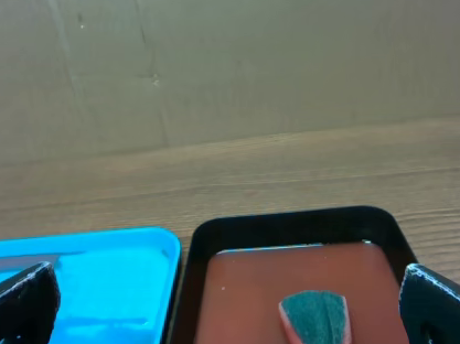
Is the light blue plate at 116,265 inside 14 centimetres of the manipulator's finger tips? no
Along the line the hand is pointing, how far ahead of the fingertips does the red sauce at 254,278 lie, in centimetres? 18.2 centimetres ahead.
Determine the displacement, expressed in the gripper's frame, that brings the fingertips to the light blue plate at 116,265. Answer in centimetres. Move 12.0 centimetres left, 19.8 centimetres down and 22.5 centimetres forward.
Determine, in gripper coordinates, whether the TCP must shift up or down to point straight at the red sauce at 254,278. In gripper coordinates, the vertical direction toward the red sauce at 254,278 is down.
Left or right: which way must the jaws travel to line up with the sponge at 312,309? For the sponge at 312,309, it's right.
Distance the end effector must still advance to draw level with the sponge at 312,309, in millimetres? 122 millimetres forward.
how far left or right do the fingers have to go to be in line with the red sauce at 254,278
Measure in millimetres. It comes to 24 millimetres right.
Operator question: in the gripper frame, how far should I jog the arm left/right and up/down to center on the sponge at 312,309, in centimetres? The alignment correction needed for the sponge at 312,309 in the tool frame is 6.3 centimetres right and 14.6 centimetres down.
